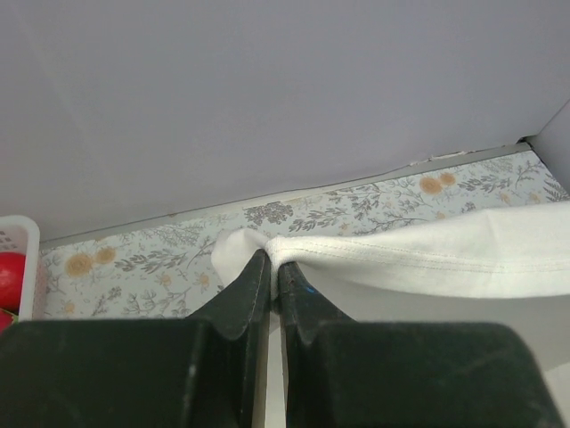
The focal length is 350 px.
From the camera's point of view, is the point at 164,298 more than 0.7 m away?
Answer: no
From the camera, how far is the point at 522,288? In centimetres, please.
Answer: 17.1 cm
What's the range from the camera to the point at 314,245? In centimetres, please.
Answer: 13.6 cm
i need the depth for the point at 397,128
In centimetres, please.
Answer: 58.3 cm
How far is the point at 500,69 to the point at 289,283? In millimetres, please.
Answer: 599 mm
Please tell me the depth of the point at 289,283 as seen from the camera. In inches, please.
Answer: 4.1 in
